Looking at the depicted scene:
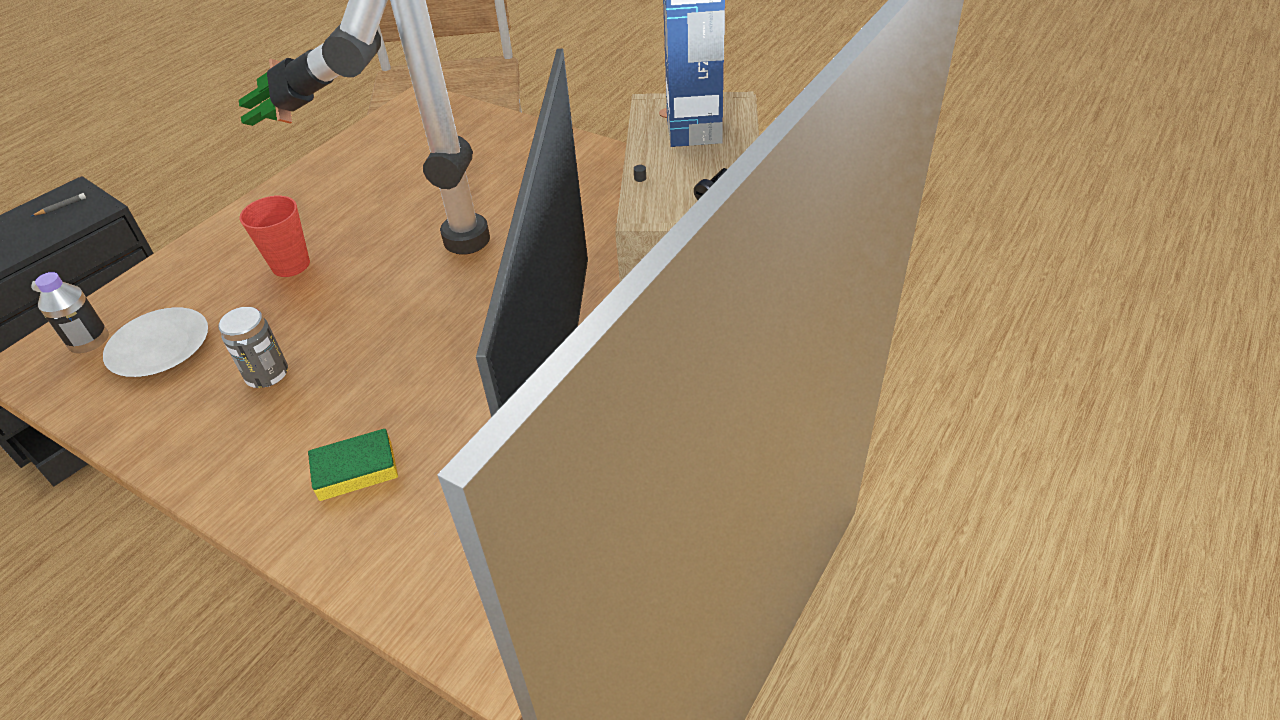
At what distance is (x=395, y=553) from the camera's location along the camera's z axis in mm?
1042

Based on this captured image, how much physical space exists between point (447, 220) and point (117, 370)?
1.756 ft

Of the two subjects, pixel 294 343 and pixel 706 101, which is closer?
pixel 706 101

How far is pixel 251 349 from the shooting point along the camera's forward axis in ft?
3.910

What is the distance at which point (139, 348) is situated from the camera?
1315mm

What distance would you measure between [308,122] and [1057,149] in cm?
278.5

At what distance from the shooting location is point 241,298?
1393 millimetres

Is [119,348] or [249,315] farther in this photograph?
[119,348]

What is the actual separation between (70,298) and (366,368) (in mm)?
442

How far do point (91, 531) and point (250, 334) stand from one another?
129.3cm

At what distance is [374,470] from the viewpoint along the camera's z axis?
109.7 cm

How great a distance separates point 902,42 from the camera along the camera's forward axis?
3.272 ft

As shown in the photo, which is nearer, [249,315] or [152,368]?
[249,315]

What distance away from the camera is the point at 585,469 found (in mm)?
662

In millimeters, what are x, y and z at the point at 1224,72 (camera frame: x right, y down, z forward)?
(2237, -1100, 3352)

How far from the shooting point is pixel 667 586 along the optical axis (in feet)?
3.118

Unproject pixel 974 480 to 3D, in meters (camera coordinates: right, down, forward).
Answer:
(0.793, 0.286, 2.076)
